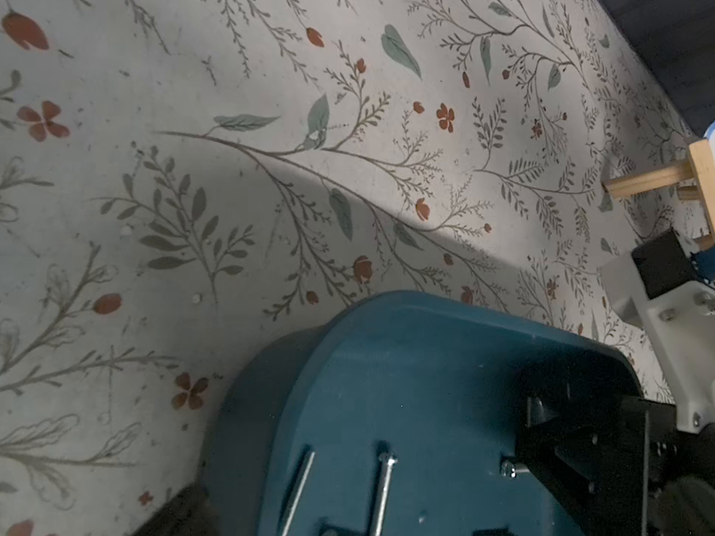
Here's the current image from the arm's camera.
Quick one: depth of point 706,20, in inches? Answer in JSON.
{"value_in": 19.0}
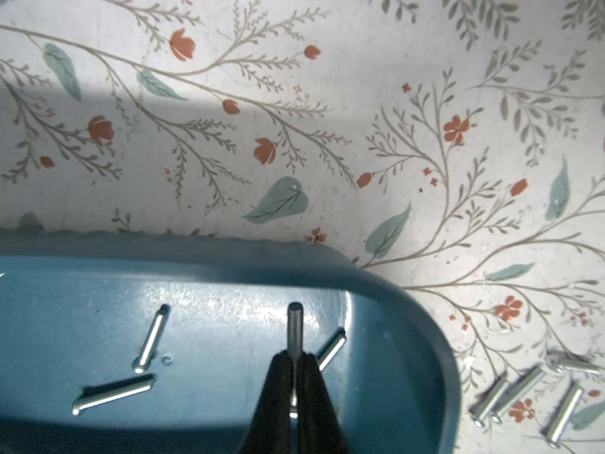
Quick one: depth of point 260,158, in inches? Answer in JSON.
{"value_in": 5.0}
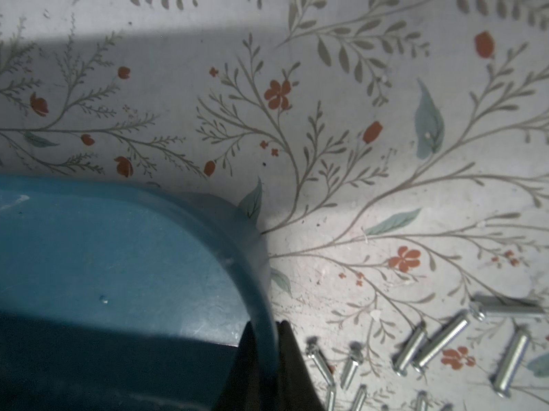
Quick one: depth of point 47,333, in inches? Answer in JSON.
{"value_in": 7.2}
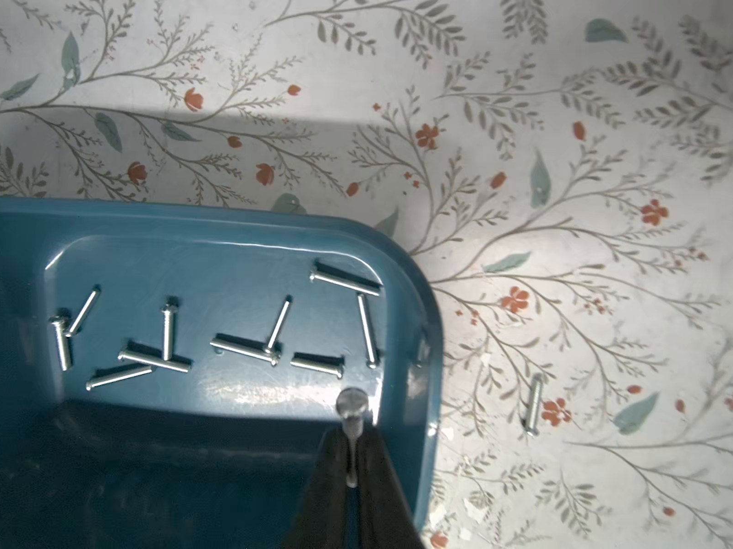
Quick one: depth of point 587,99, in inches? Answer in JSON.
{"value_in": 7.1}
